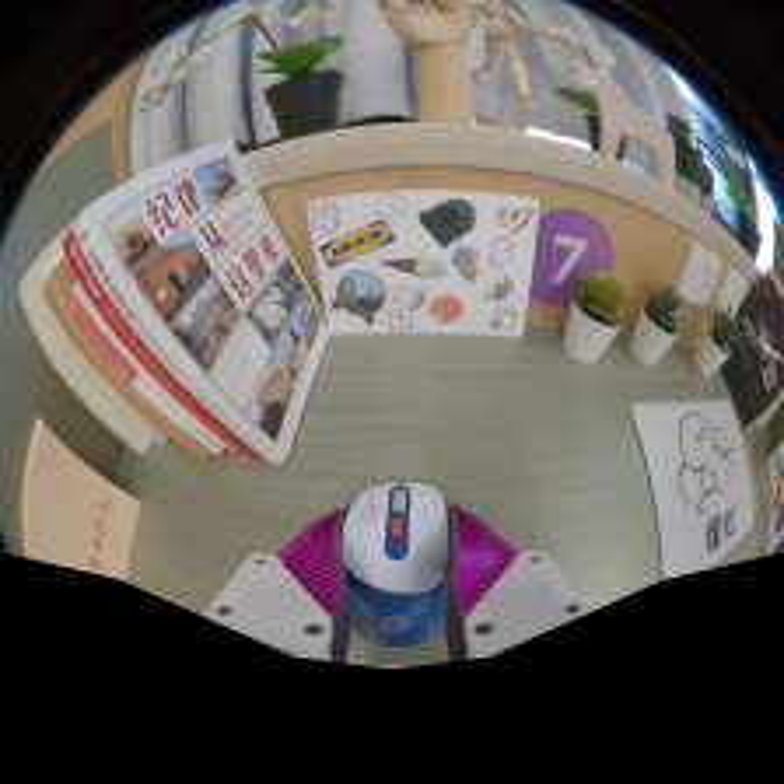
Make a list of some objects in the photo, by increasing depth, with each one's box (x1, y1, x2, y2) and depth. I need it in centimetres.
book: [63, 144, 329, 462]; 14.9 cm
purple round sticker: [532, 210, 612, 308]; 23.5 cm
small potted succulent: [564, 270, 623, 364]; 24.8 cm
white paper with drawing: [308, 189, 539, 336]; 26.5 cm

